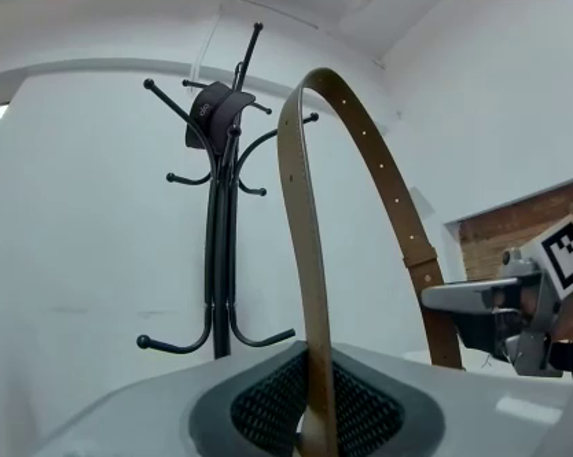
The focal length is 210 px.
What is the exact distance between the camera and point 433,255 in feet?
0.657

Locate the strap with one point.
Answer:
[308, 305]

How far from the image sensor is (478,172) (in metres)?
0.880

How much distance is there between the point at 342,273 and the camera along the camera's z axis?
0.894 meters

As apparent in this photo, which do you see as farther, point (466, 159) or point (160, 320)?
point (466, 159)

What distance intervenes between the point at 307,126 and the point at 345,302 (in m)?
0.930

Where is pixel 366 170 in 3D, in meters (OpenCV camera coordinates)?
(0.466, -0.349, 1.155)

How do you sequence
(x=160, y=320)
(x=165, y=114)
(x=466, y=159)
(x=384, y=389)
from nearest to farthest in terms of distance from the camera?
(x=384, y=389)
(x=160, y=320)
(x=165, y=114)
(x=466, y=159)

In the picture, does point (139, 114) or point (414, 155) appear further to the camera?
point (414, 155)

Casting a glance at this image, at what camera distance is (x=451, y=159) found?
103.1 centimetres

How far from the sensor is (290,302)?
776 millimetres

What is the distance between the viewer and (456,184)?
999mm

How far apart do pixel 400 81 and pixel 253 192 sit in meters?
1.785

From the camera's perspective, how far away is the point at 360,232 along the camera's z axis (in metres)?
1.002

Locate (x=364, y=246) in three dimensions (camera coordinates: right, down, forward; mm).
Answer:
(392, 88, 987)

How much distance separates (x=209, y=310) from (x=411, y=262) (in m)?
0.333

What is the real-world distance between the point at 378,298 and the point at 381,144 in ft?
3.041

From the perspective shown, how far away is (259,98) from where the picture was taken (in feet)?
3.336
